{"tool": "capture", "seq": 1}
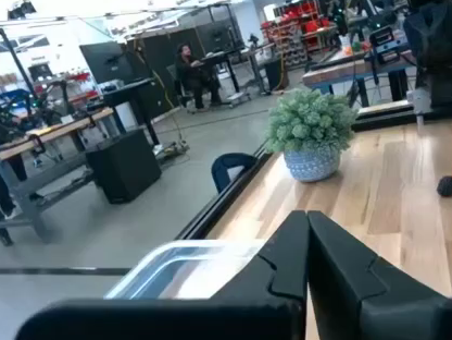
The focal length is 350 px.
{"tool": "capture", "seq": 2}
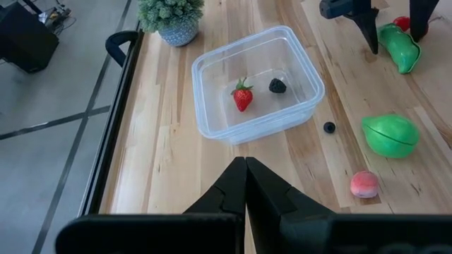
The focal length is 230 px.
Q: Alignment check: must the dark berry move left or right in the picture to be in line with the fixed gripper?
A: left
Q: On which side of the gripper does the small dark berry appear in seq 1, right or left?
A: right
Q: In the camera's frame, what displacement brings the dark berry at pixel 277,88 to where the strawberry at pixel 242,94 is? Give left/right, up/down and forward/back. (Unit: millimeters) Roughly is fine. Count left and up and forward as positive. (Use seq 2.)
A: [55, -10, -2]
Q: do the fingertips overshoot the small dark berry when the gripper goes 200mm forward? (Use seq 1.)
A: nope
